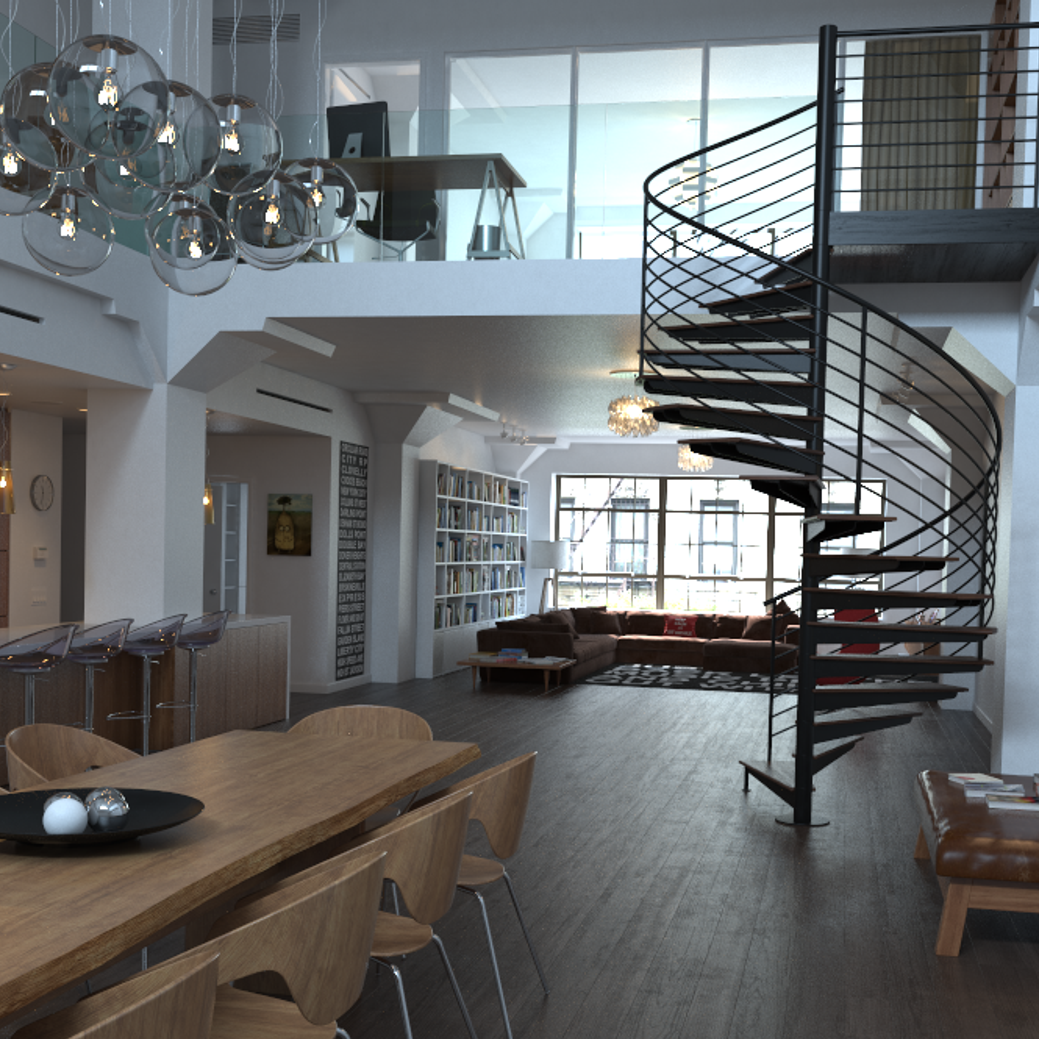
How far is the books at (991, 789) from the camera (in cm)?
606.2
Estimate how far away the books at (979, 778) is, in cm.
638.5
